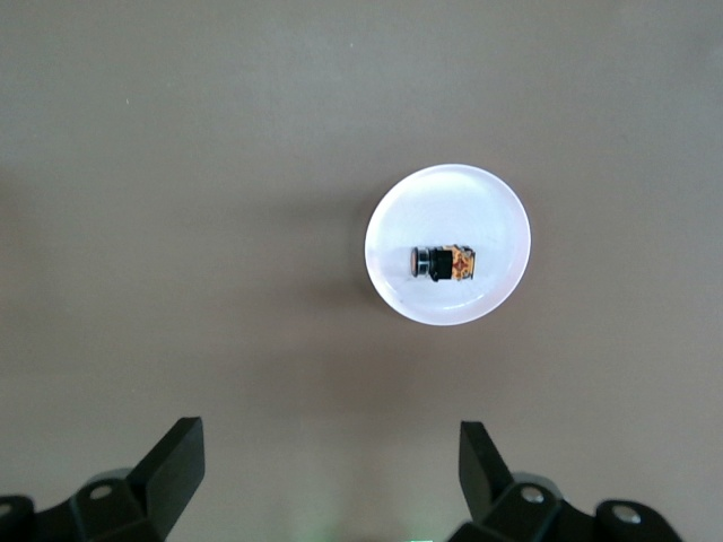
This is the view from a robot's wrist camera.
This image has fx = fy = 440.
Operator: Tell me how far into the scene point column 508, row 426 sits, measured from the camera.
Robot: About 582 mm
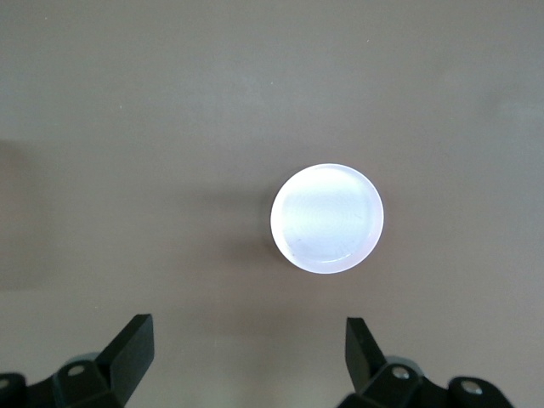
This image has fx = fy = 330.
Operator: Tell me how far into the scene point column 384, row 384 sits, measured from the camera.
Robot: About 99 mm
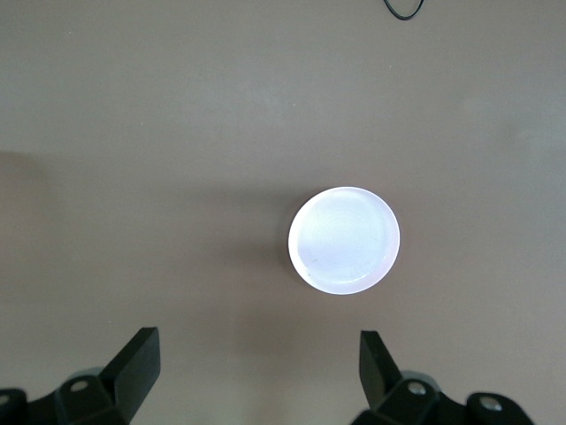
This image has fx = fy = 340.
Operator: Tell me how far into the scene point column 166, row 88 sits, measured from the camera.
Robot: About 531 mm
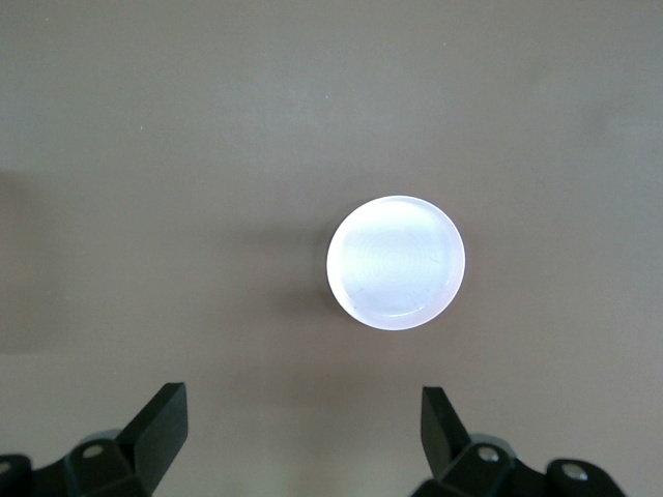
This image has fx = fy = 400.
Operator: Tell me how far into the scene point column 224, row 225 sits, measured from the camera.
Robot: About 542 mm
